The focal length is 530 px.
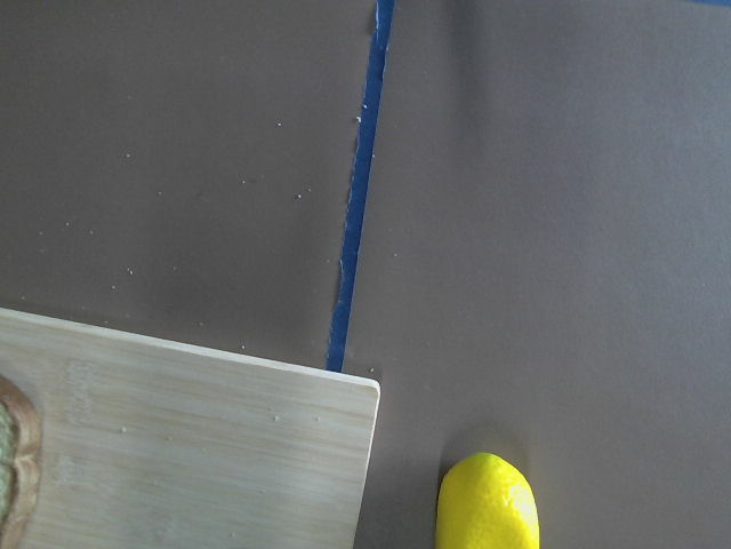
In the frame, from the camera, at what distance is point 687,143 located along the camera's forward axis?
30.5 centimetres

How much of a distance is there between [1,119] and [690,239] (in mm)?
418

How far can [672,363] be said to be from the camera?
12.16 inches

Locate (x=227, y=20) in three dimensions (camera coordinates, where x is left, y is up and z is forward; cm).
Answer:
(8.3, 15.0, 31.3)

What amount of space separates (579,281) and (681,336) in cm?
6.7

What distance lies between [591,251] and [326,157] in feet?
0.541

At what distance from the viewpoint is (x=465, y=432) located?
314 millimetres

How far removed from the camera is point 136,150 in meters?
0.318

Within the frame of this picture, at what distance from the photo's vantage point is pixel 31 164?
1.054 feet

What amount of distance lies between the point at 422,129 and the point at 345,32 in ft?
0.239

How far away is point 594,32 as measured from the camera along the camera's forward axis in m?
0.305

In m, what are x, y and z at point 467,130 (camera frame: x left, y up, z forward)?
(-0.059, 0.083, 0.309)

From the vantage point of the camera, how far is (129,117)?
0.318 meters

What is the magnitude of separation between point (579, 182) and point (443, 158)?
8.0cm

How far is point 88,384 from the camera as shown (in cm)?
30.8

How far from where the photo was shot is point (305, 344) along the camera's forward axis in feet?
1.041

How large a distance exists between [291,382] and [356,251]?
0.086 metres

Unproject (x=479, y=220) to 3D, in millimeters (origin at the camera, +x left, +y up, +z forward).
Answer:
(-66, 31, 310)
